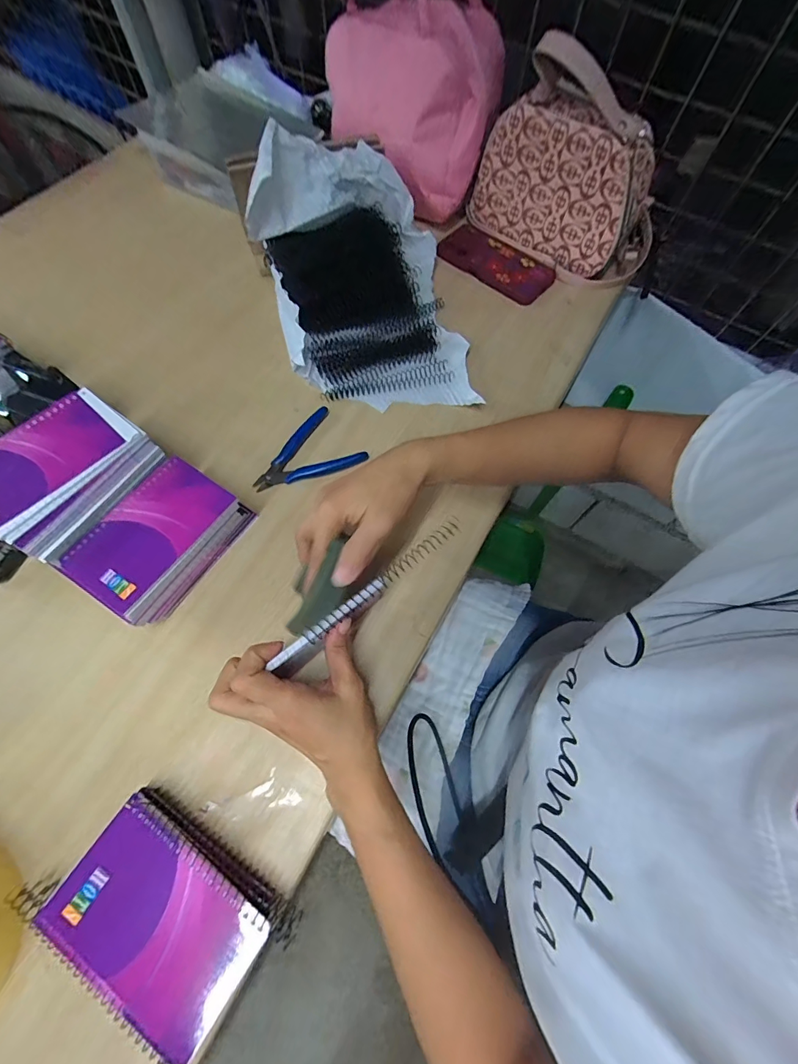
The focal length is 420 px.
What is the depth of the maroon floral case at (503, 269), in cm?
59.0
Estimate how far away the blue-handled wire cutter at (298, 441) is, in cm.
45.6
